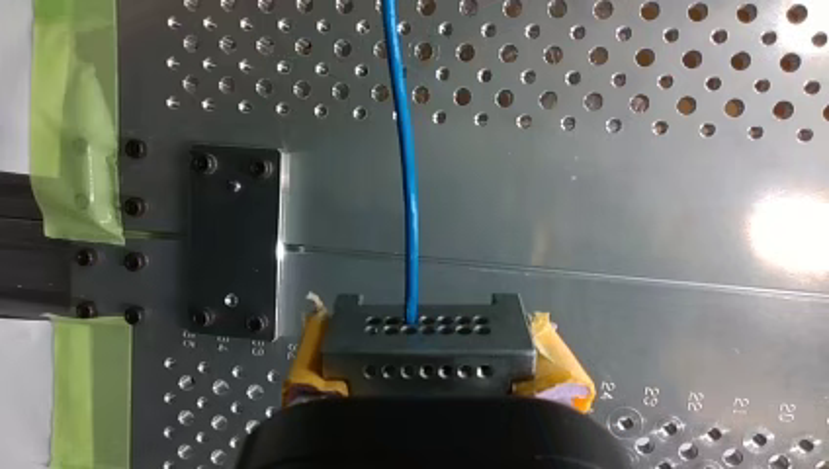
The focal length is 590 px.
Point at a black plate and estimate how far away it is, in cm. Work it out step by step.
Pixel: (235, 239)
Endpoints: (227, 335), (236, 147)
Span in pixels = sqrt((236 - 227)**2 + (335 - 147)**2) = 188 px
True span ~ 9.8 cm
Depth = focal length * true span / span in pixels = 590 * 9.8 / 188 = 30.8 cm
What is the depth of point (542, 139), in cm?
27.6
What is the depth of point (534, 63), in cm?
27.2
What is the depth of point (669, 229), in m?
0.27
